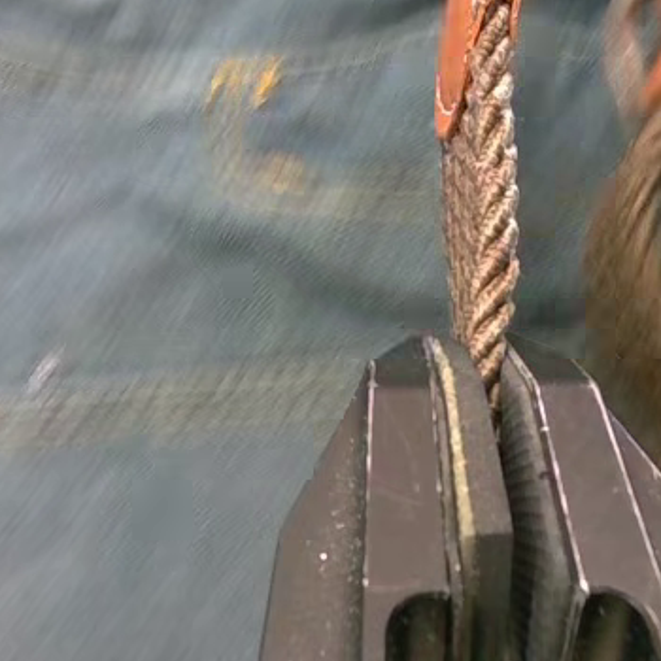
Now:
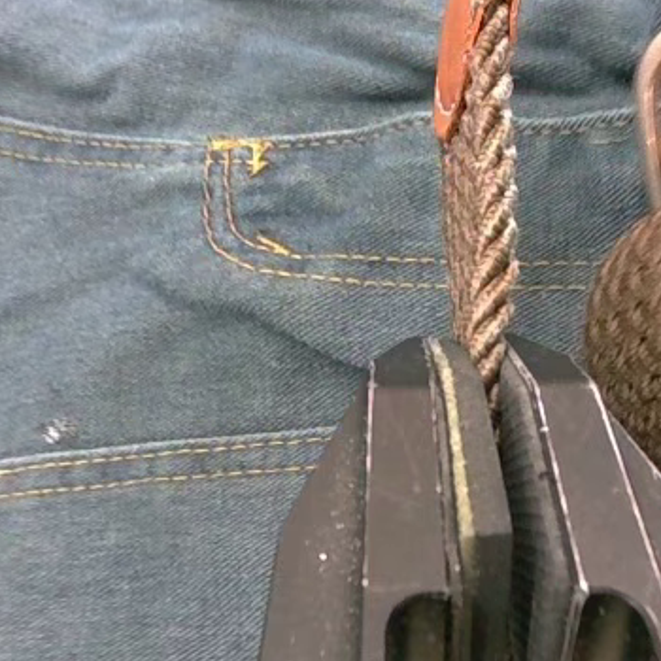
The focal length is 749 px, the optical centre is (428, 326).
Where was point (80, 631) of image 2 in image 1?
[65, 569]
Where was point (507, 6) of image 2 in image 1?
on the gripper
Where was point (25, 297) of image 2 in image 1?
[18, 223]
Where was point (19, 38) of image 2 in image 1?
out of view
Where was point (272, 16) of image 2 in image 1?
out of view
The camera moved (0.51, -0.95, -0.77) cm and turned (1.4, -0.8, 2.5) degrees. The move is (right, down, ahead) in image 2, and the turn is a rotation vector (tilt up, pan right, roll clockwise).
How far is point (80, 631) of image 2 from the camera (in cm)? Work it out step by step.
Match in image 1: (65, 569)
Lens distortion: small
With the camera's turn undone = (65, 569) rotated by (-1.4, 0.8, -2.5) degrees = (86, 603)
Disparity in y = 603 - 631 = -28 px
Pixels from centre = 603 - 326 = 277 px
Depth = (focal length · move down - pixels from centre · move ahead) / disparity = (749 · (-0.95) - 277 · (-0.77)) / (-28) = (-711.55 - (-213.29)) / (-28) = -498.26 / (-28) = 17.8 cm
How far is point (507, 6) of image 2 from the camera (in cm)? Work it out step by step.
Match in image 1: it moves with the camera, so can't triangulate
Depth by eye ≈ 9.6 cm
